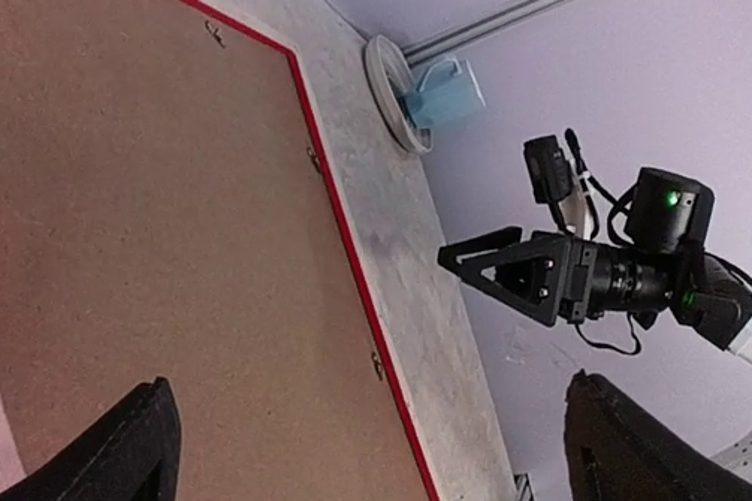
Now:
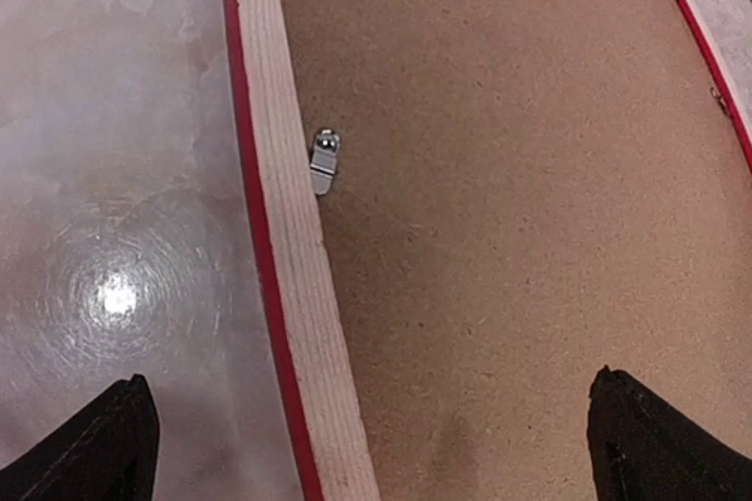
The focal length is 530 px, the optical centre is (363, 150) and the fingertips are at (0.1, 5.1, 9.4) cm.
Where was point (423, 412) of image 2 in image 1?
[45, 384]
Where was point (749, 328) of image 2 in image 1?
[332, 349]
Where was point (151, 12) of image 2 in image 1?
out of view
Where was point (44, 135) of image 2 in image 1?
out of view
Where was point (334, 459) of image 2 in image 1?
out of view
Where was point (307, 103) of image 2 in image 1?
out of view
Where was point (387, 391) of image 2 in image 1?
[14, 362]
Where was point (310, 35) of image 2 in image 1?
out of view
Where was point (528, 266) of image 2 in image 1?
[128, 271]
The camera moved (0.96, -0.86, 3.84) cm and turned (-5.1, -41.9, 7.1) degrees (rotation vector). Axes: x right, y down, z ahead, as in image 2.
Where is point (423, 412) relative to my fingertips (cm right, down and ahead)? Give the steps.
In image 1: (45, 384)
Lens distortion: too large to triangulate
Depth: about 14.4 cm
Right of the camera: about 1.8 cm
Down from the camera: about 7.8 cm
Offset = (right, down, depth) - fingertips = (1.8, 7.8, 14.4) - (0.1, 5.1, 9.4) = (1.7, 2.7, 5.0) cm
Between the fingers? no
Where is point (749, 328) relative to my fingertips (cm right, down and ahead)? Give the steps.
In image 1: (332, 349)
Lens distortion: too large to triangulate
Depth: about 22.7 cm
Right of the camera: about 21.5 cm
Down from the camera: about 9.9 cm
Offset = (right, down, depth) - fingertips = (21.5, 9.9, 22.7) - (0.1, 5.1, 9.4) = (21.4, 4.8, 13.3) cm
Between the fingers? no
